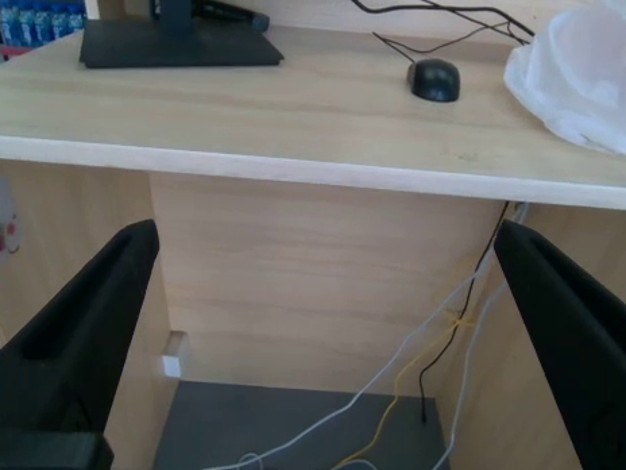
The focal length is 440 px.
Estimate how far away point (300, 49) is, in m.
0.57
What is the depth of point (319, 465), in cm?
107.5
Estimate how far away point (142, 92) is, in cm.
42.3
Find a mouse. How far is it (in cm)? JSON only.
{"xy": [433, 81], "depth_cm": 45.2}
